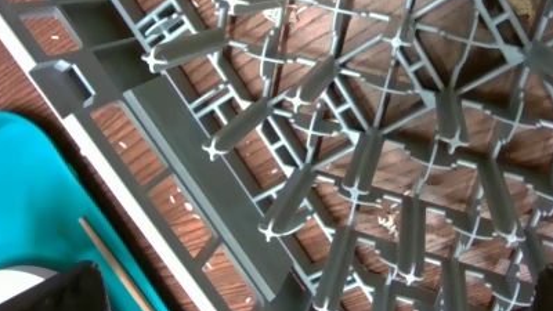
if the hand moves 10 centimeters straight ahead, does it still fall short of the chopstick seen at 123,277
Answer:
yep
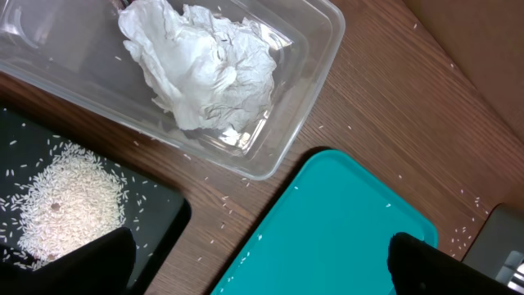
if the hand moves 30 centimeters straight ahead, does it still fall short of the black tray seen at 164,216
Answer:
nope
